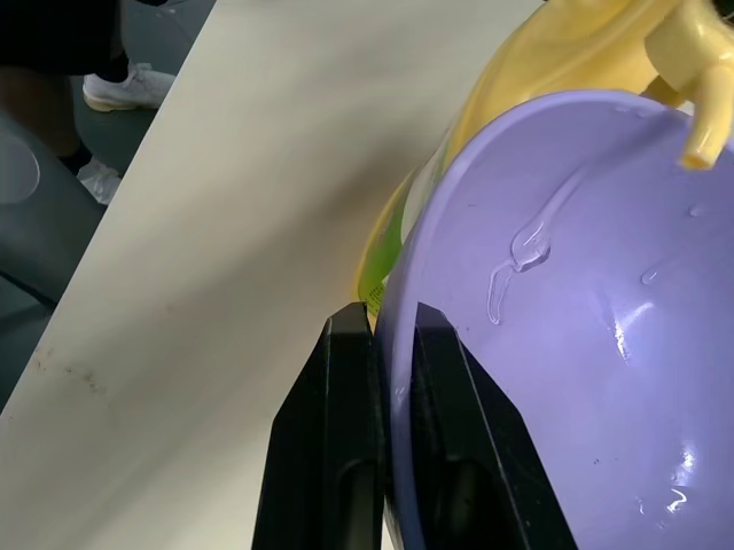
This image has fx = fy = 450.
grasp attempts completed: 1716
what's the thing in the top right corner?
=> yellow pump nozzle
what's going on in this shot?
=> A dark two-jaw gripper is holding the rim of a purple bowl with some clear liquid in it, next to a yellow pump bottle on a pale table.
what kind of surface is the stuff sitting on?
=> A plain off-white tabletop with a few small brownish marks.
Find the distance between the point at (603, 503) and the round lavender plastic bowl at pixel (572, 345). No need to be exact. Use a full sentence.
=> Measured in 3D, the distance from the point at (603, 503) to the round lavender plastic bowl at pixel (572, 345) is 5 centimetres.
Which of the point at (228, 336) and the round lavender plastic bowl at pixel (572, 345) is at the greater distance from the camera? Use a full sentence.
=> Of the point at (228, 336) and the round lavender plastic bowl at pixel (572, 345), the one farther from the camera is the point at (228, 336).
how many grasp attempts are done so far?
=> 1716 grasp attempts
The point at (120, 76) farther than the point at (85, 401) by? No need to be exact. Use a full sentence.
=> The extra depth of the point at (120, 76) over the point at (85, 401) is 78 centimetres.
